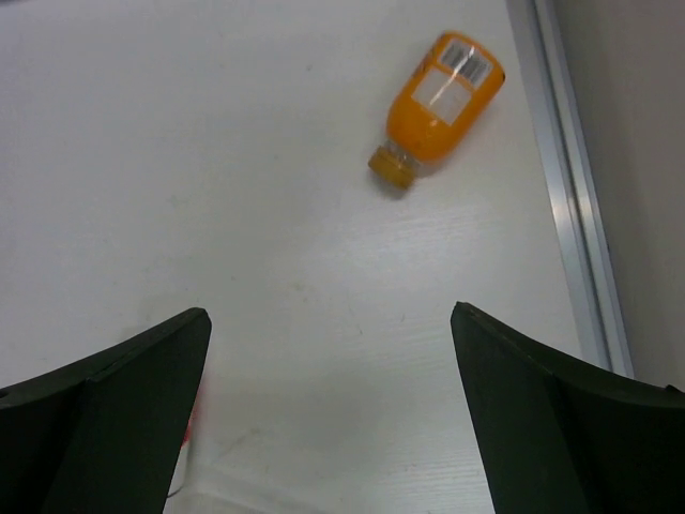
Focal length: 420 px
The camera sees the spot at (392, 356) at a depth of 365 millimeters.
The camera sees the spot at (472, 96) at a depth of 316 millimeters.
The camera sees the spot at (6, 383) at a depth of 400 millimeters.
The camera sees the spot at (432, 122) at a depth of 317 millimeters.
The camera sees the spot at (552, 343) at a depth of 353 millimeters.
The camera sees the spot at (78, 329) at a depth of 398 millimeters.
